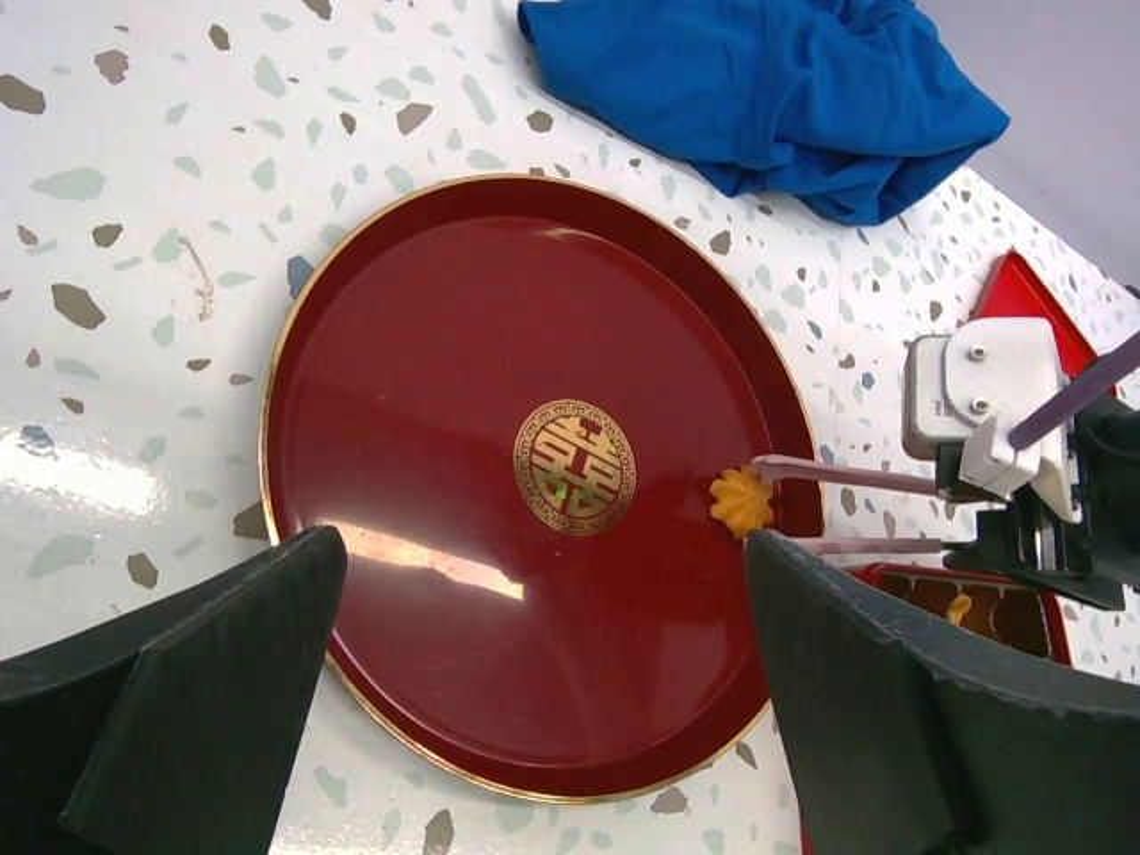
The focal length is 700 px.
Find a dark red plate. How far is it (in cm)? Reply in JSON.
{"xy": [444, 358], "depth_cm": 33.3}
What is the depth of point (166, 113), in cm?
30.1
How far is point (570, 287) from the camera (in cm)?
38.3
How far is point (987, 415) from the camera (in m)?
0.229
